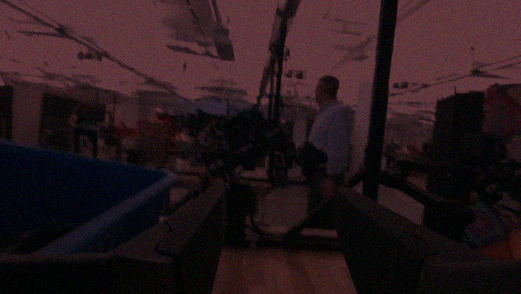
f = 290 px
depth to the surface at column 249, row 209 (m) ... 0.77
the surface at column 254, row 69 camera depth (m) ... 6.18
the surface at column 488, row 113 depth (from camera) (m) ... 2.73
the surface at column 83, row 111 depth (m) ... 5.12
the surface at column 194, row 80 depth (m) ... 6.11
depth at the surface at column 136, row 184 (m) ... 0.59
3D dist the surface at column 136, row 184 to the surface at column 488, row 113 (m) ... 3.28
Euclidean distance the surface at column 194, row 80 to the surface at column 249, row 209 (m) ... 5.74
